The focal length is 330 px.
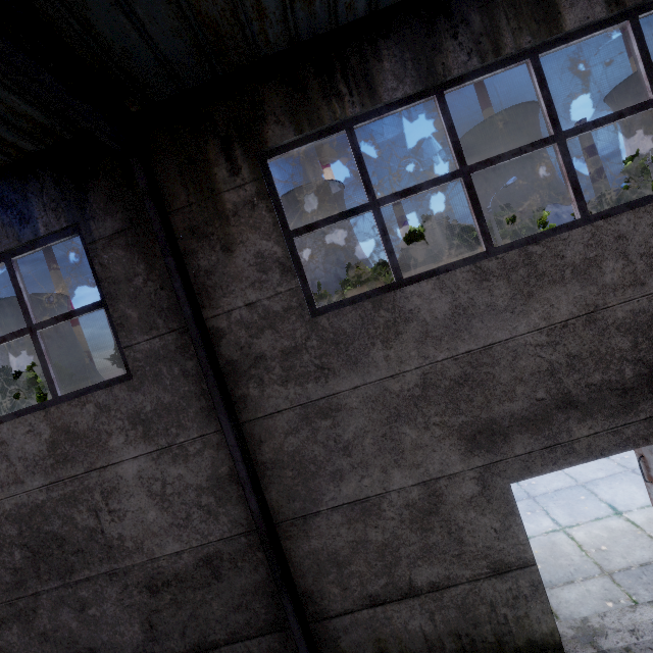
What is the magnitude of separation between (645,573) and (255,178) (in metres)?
7.55

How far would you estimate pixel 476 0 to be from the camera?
12.0 feet

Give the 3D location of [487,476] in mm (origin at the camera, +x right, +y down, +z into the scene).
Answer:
(1904, 1783, 3869)

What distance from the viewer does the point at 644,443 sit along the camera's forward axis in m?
3.72

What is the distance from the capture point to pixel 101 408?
4.20 m

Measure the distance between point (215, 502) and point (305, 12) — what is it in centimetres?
576

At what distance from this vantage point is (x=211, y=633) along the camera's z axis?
4211mm

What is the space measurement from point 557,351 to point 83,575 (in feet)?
21.7

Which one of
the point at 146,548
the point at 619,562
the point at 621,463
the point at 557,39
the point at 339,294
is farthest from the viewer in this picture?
the point at 339,294

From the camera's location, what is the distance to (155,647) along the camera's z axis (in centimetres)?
428

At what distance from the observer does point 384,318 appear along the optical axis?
12.7 feet

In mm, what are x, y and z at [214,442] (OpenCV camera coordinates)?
(-1404, 1455, 4102)

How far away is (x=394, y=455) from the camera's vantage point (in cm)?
394

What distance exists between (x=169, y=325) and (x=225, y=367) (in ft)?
2.89

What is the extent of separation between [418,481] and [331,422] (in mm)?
1260

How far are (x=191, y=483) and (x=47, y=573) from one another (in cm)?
240

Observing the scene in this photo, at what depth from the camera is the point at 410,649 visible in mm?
4023

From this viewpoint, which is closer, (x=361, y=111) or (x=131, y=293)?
(x=361, y=111)

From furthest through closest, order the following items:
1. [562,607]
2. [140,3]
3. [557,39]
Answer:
[562,607]
[557,39]
[140,3]

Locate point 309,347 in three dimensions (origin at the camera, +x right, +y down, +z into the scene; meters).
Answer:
(-0.20, 0.25, 3.96)

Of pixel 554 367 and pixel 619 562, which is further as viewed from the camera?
pixel 619 562

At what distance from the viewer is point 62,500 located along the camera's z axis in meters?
4.29

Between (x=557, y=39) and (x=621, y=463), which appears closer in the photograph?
(x=557, y=39)
